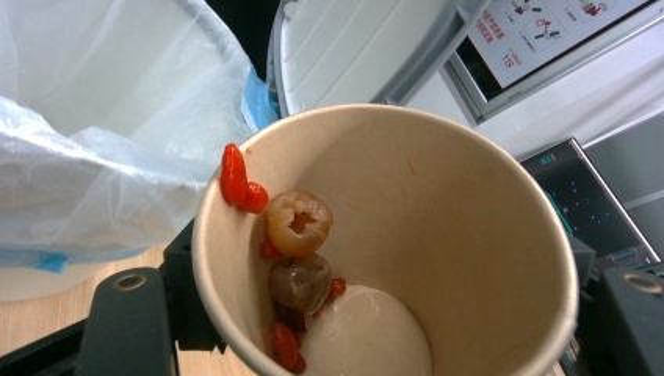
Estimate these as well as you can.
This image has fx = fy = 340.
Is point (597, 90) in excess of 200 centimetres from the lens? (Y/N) N
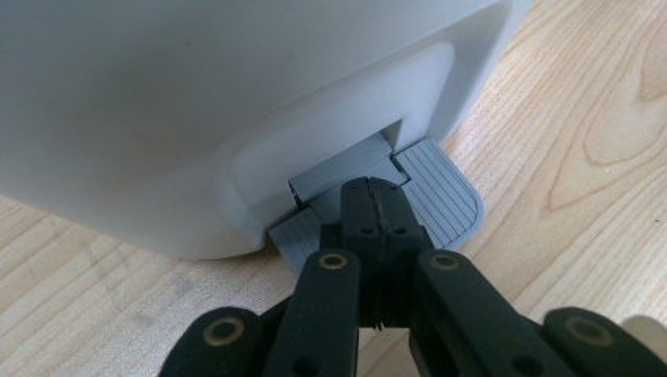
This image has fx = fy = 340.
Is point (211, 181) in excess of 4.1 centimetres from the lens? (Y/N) Y
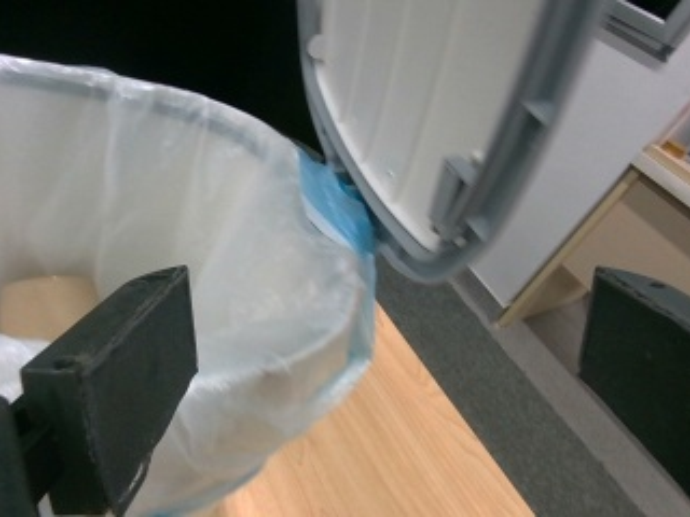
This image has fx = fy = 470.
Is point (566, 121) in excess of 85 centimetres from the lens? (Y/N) Y
